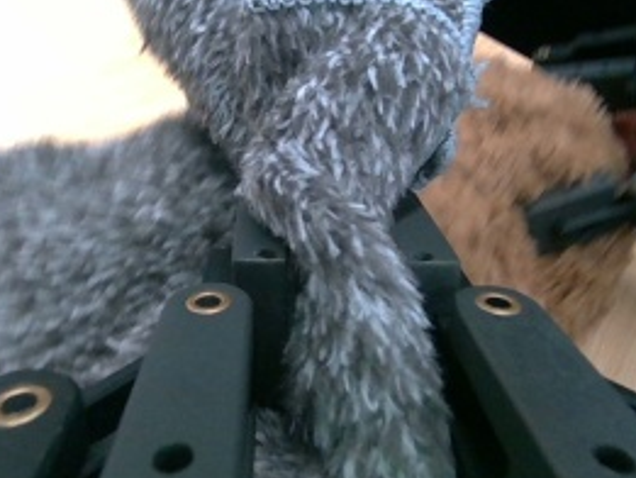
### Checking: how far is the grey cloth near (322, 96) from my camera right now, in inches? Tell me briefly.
Looking through the camera, the grey cloth near (322, 96) is about 3.7 inches away.

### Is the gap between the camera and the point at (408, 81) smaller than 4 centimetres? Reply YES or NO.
NO.

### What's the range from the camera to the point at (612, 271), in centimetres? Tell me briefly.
From where the picture was taken, the point at (612, 271) is about 21.3 centimetres away.

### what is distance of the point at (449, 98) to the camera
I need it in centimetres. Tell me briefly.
From the lens, the point at (449, 98) is about 9.9 centimetres away.

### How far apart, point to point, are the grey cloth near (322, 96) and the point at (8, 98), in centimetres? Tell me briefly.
The distance of the grey cloth near (322, 96) from the point at (8, 98) is about 25.2 centimetres.

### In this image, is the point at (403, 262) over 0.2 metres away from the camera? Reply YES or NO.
NO.

